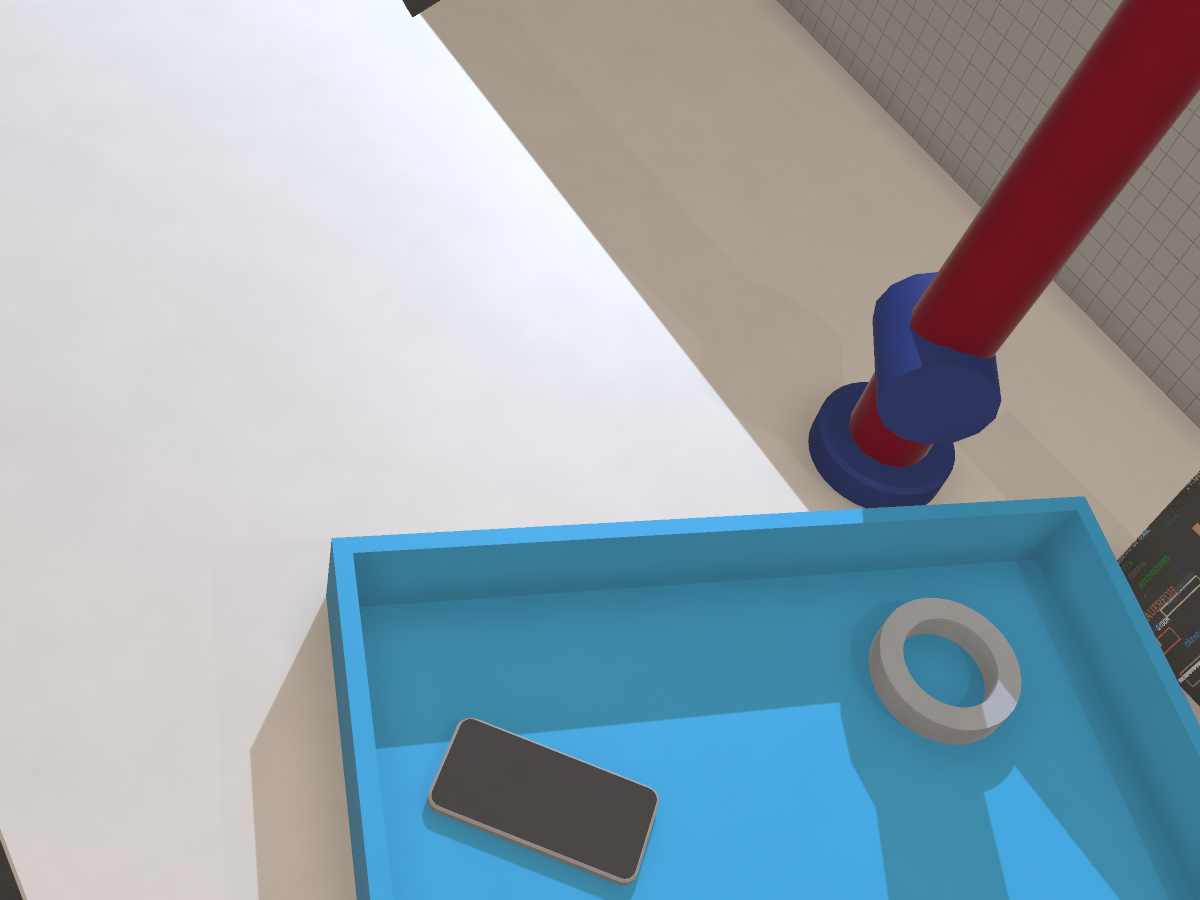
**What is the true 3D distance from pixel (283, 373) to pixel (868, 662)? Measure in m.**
0.517

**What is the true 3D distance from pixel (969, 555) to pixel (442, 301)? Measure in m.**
0.495

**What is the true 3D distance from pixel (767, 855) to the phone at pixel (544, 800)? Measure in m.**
0.158

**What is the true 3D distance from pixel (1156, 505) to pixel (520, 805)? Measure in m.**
0.659

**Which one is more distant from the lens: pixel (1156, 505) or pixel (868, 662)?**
pixel (1156, 505)

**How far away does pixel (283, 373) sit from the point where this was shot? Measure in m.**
1.090

